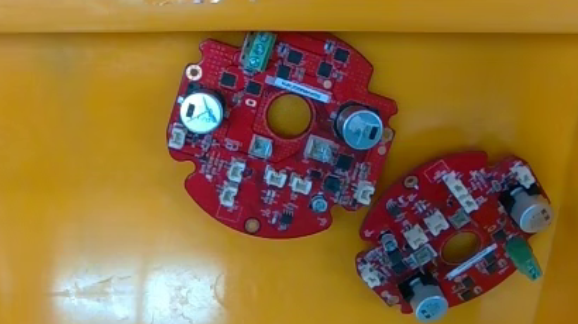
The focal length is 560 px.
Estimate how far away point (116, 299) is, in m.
0.27
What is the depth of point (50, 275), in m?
0.26
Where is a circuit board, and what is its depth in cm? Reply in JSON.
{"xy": [219, 113], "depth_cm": 21.1}
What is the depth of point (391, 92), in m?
0.24
